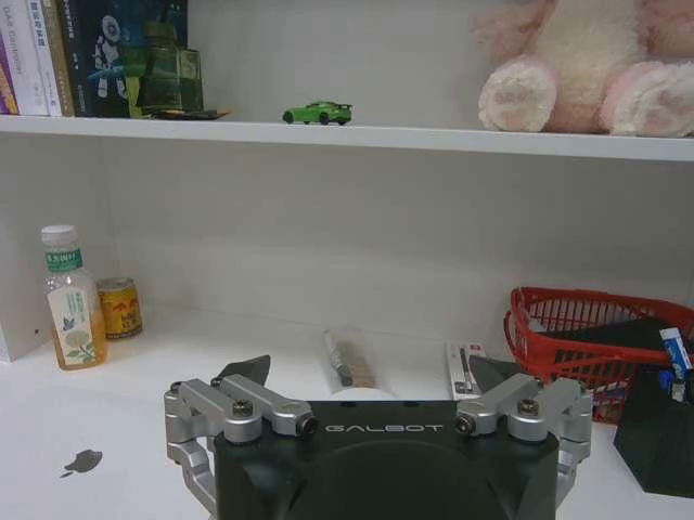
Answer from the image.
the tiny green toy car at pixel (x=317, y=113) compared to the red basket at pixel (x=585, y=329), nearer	The tiny green toy car
